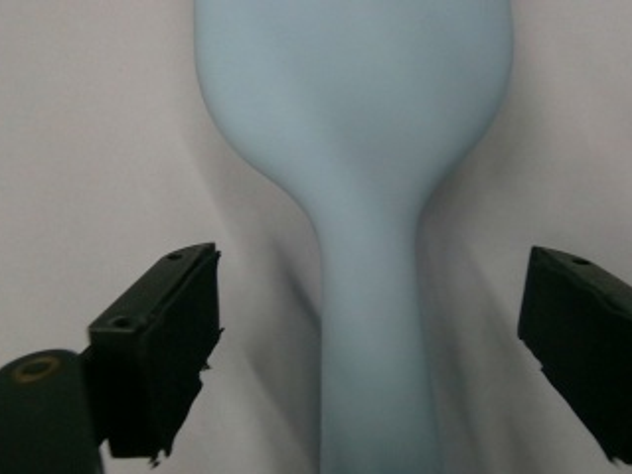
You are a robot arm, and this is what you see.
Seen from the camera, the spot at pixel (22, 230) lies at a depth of 13.0 centimeters.
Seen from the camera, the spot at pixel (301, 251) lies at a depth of 12.0 centimeters.
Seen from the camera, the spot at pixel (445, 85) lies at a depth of 9.0 centimeters.
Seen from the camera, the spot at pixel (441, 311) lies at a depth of 11.3 centimeters.
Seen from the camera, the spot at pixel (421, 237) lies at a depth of 11.8 centimeters.
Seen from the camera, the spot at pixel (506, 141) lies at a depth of 12.0 centimeters.
